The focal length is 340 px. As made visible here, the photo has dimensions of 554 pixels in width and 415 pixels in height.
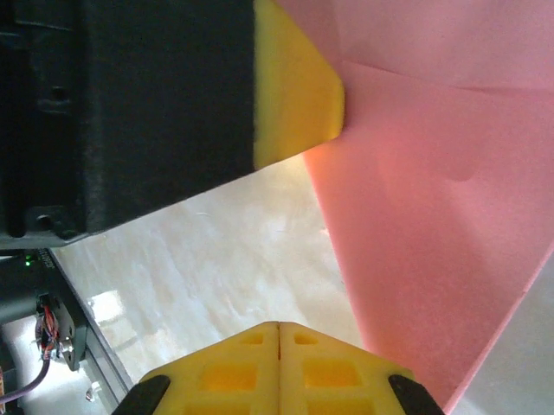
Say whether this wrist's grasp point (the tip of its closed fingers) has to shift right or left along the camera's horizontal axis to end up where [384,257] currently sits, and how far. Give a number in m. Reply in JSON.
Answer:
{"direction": "right", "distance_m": 0.030}

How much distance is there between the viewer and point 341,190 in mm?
104

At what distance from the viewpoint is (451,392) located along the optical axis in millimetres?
91

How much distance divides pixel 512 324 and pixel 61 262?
1.164ft

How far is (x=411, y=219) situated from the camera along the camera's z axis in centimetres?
9.1

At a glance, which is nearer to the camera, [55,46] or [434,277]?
[55,46]

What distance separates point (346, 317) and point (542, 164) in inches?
2.68

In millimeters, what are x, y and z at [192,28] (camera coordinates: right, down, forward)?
(-16, -34, 63)

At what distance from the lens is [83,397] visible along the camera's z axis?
32.9cm

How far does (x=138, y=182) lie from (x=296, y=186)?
61 mm

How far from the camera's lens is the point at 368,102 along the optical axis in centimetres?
9.4

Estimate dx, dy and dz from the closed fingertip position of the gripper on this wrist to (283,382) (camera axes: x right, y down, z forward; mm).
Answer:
(1, -4, -32)

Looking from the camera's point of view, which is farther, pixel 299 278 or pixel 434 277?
pixel 299 278

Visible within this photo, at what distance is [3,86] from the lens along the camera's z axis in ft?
0.197

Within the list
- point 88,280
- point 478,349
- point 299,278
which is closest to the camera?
point 478,349

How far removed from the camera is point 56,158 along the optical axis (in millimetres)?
66

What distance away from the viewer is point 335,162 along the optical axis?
0.342 ft

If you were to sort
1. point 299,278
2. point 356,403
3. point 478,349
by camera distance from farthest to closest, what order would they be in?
point 299,278, point 478,349, point 356,403

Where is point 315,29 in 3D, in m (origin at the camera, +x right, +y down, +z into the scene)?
(0.012, -0.055, 0.102)

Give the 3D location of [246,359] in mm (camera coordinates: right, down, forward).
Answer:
(-6, 31, 70)

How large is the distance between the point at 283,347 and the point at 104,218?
46 mm

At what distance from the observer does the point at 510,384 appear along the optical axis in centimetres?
8.1

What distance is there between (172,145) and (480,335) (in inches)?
3.35

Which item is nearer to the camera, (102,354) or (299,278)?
(299,278)

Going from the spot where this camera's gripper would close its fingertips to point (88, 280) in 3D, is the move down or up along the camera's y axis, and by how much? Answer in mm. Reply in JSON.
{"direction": "down", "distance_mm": 21}

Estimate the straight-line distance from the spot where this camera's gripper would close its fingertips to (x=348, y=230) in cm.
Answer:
3.8

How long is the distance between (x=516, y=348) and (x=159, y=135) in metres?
0.092
